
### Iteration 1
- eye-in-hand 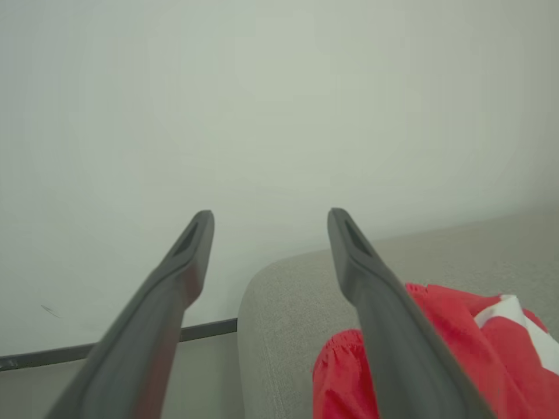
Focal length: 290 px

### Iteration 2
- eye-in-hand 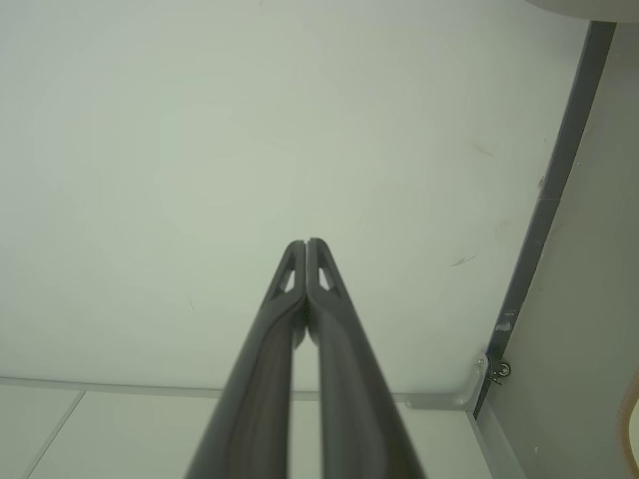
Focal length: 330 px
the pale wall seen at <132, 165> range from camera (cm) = 70
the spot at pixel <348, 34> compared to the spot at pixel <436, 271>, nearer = spot at pixel <348, 34>
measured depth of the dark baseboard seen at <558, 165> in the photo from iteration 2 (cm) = 75
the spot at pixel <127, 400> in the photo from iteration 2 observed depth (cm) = 98
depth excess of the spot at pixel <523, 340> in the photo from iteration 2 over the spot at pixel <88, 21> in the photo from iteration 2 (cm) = 32
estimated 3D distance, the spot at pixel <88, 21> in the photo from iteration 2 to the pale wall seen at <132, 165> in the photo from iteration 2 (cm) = 27
